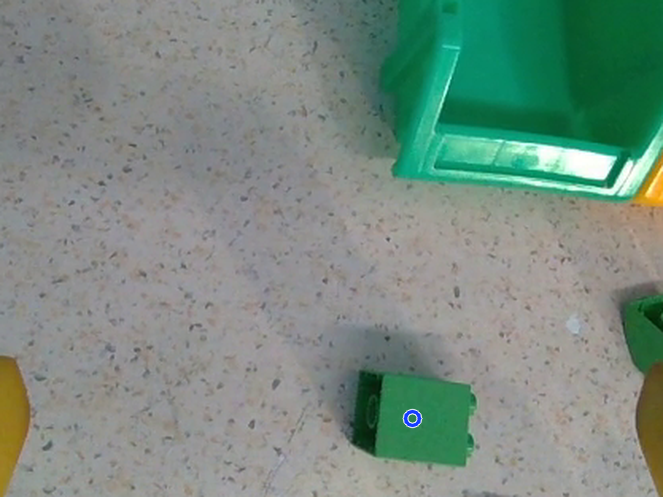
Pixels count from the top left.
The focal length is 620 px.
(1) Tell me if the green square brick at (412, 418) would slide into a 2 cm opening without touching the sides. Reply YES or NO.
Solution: NO
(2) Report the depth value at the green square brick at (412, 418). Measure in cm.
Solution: 24.2 cm from the camera.
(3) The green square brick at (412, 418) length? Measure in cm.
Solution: I'd say 4.7 cm.
